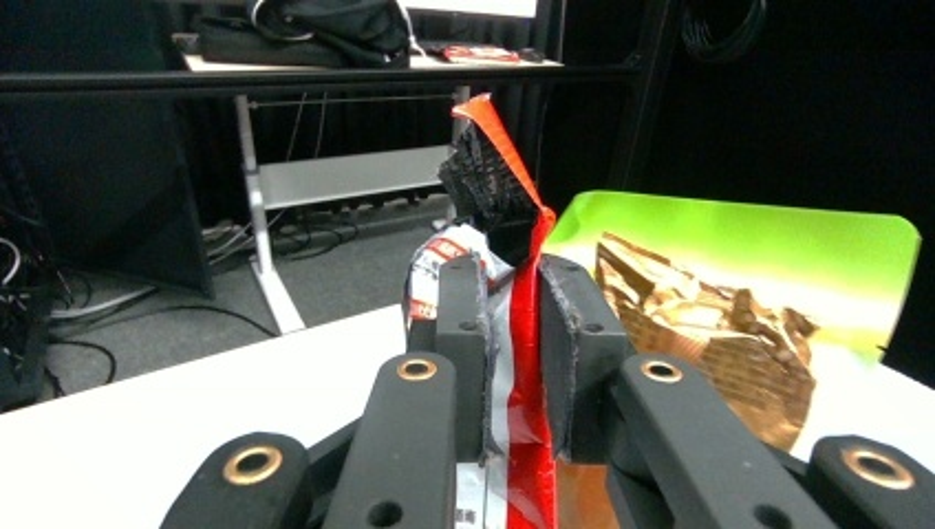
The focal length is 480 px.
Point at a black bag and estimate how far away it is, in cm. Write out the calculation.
Position in the image: (358, 27)
Edge pixels: (263, 34), (409, 34)
Apparent size = 409 - 263 = 146 px
Actual size ≈ 30.8 cm
Distance from the camera = focal length · actual size / apparent size = 480 · 30.8 / 146 = 101.3 cm
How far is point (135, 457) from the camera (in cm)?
29.7
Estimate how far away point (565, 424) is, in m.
0.083
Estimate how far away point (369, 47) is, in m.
1.039
